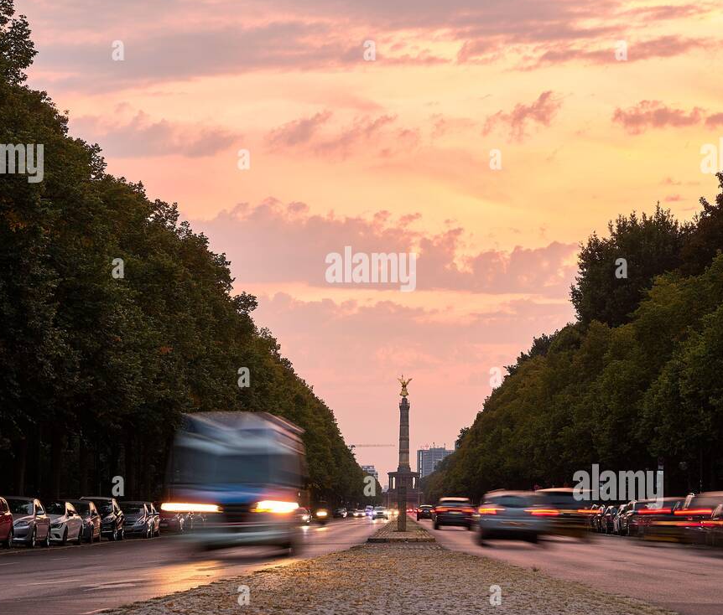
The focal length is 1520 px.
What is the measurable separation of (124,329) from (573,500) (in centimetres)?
1746

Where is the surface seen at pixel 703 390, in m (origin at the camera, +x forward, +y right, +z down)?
(59.82, 13.49, 3.29)

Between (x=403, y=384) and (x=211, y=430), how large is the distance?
137 feet

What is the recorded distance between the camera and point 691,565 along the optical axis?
3426 cm

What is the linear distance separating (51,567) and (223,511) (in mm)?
4852

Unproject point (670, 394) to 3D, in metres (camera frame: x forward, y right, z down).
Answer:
(70.10, 14.29, 4.01)

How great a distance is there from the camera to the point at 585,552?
43019 millimetres

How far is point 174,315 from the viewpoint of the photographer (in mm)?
75370

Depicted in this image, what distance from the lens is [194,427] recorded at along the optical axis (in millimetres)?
36116

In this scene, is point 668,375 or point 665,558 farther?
point 668,375

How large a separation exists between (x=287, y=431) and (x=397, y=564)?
8483 millimetres

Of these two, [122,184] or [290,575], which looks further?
[122,184]

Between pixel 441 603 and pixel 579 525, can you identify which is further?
pixel 579 525

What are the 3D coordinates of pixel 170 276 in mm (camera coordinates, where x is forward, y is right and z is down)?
(74685, -9380, -1546)

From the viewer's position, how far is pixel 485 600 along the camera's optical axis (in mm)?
19050

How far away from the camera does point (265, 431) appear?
36.2 meters

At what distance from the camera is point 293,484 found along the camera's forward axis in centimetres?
3719

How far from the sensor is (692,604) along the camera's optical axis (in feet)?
66.1

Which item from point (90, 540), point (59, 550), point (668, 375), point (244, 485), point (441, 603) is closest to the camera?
point (441, 603)

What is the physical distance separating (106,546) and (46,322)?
1174 centimetres

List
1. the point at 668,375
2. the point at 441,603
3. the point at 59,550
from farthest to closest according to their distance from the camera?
the point at 668,375, the point at 59,550, the point at 441,603

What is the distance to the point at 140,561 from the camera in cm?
3615

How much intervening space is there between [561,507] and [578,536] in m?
1.58
